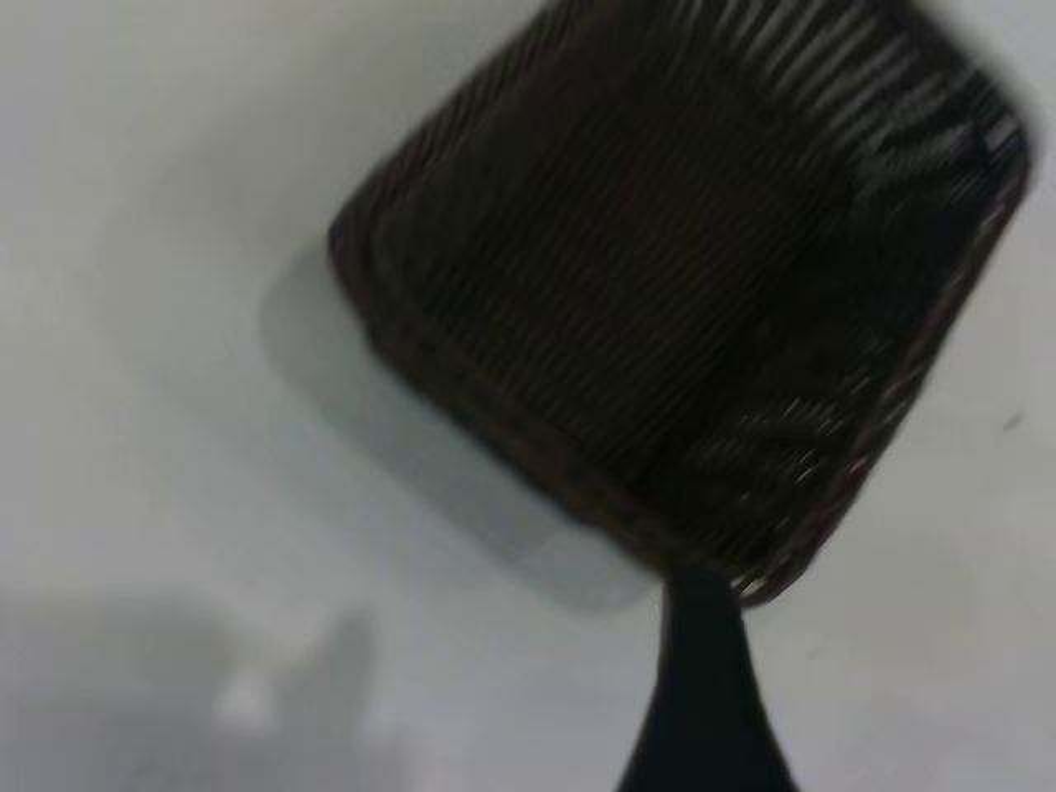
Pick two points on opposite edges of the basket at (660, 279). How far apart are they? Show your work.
Physical size ≈ 19.4 cm
Opposite edges: (488, 63), (918, 394)
Size in pixels = √((918 − 488)² + (394 − 63)²) = 543 px
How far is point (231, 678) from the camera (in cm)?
36.2
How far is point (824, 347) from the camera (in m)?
0.420
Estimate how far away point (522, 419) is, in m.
0.326
